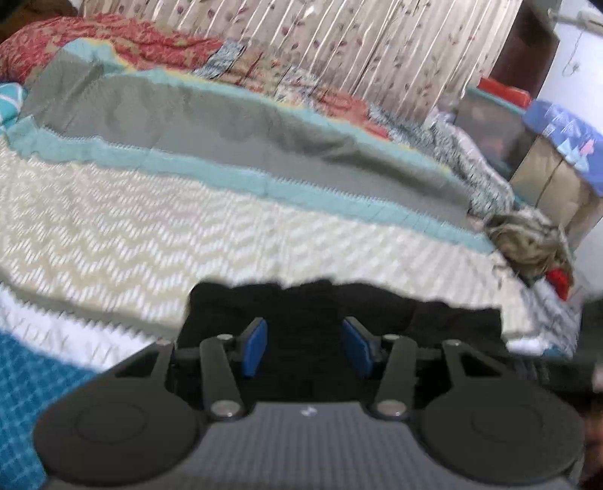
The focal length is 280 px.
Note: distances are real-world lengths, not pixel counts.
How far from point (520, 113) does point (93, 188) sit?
1438 millimetres

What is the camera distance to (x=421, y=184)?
2.420ft

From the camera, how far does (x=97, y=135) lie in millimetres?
395

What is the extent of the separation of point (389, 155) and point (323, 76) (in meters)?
0.760

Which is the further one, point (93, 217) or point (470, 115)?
point (470, 115)

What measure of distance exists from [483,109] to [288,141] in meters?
1.120

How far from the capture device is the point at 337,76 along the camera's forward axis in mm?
1156

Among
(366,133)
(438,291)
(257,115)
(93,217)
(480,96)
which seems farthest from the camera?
(480,96)

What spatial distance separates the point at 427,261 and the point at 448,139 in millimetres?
920

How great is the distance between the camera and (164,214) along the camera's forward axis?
1.052ft

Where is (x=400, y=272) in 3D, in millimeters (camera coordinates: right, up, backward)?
(144, -26, -425)

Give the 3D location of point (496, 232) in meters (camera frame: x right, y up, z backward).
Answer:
(0.547, 0.070, -0.680)

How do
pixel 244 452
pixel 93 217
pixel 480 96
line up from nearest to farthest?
pixel 244 452, pixel 93 217, pixel 480 96

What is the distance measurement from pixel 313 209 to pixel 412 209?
299 millimetres

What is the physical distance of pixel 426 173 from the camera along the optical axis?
29.19 inches

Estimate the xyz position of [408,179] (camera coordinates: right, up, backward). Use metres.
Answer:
(0.276, 0.215, -0.723)

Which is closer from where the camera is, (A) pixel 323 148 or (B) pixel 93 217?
(B) pixel 93 217

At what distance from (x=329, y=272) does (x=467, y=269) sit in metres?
0.340

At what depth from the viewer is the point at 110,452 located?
0.116ft

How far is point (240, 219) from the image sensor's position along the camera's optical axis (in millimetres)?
383

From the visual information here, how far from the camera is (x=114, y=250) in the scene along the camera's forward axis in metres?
0.244

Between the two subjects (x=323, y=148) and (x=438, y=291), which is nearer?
(x=438, y=291)

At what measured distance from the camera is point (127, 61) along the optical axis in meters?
0.499
